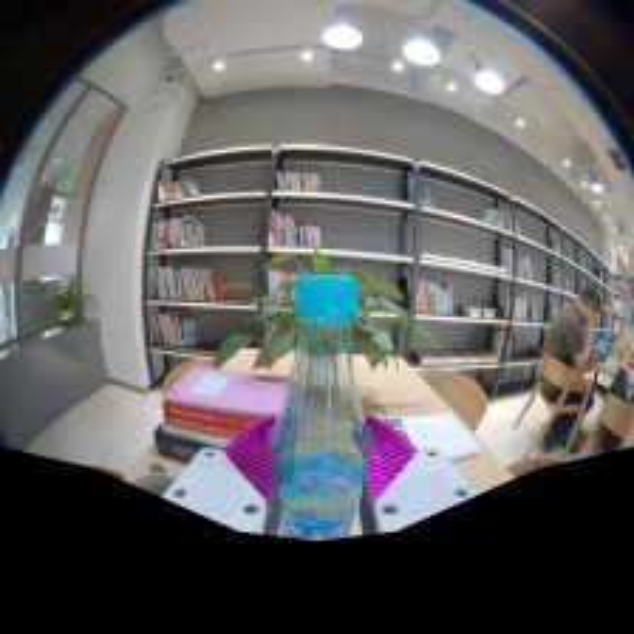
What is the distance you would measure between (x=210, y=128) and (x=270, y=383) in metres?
2.615

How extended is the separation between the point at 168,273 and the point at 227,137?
1.418m

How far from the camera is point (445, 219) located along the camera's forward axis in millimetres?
1766

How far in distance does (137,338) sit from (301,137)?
7.540ft

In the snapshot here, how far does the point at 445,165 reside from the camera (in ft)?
6.041

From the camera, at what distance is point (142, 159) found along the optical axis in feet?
4.667

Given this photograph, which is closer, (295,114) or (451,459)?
(451,459)

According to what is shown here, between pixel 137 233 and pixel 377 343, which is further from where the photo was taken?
pixel 137 233

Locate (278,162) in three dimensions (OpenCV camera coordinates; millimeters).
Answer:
(-326, -1273, 1750)

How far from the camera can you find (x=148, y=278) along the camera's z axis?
175.4 centimetres

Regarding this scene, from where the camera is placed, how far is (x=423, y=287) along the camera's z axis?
1841mm

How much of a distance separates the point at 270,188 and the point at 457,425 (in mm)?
1773

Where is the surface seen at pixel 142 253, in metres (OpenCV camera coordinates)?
(-1.505, -0.541, 1.677)

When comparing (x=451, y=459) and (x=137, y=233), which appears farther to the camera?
(x=137, y=233)

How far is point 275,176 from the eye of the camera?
1.697 meters

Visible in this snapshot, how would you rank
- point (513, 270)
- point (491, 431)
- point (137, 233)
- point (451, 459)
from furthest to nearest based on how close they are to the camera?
point (513, 270) > point (137, 233) > point (491, 431) > point (451, 459)

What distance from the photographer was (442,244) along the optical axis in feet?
6.429

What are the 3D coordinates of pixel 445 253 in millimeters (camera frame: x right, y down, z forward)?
(1152, -568, 1972)

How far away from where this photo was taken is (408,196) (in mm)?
1859

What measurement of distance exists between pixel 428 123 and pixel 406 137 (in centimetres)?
41.9

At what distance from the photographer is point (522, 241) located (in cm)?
175.0

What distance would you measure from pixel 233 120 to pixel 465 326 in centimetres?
308.2

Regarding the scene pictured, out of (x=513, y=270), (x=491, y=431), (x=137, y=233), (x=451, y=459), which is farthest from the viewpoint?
(x=513, y=270)
